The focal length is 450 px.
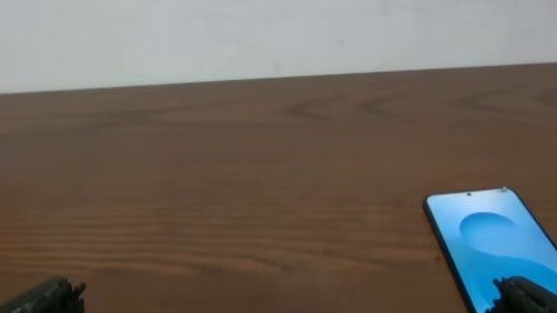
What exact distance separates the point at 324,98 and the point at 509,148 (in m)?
0.216

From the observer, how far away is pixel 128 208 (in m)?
0.398

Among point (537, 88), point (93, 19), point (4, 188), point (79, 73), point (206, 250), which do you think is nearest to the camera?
point (206, 250)

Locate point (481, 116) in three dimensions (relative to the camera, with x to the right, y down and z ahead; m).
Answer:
(0.222, -0.044, 0.484)

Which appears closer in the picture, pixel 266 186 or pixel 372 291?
pixel 372 291

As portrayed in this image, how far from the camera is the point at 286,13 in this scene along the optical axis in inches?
22.58

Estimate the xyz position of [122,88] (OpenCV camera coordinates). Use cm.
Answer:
(-22.1, -9.6, 63.2)

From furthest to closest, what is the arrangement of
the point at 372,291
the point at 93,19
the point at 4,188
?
the point at 93,19 > the point at 4,188 > the point at 372,291

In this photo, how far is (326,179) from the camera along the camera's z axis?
41.0cm

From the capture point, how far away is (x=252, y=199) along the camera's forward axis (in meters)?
0.395

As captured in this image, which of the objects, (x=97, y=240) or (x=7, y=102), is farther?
(x=7, y=102)

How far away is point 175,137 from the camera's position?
1.645 feet

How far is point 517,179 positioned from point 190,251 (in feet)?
0.929

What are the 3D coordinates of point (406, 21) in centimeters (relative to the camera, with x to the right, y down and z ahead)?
(16.4, -17.4, 57.2)

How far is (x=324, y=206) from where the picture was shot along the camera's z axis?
0.379m

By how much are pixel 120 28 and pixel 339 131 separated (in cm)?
33.2

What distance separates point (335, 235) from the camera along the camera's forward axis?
1.146 ft

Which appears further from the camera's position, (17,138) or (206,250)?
(17,138)

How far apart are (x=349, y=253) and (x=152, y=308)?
14.3cm

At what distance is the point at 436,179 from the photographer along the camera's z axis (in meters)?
0.396

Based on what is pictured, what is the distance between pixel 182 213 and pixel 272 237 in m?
0.086

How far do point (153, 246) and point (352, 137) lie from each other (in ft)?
0.749

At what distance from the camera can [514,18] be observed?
1.851ft
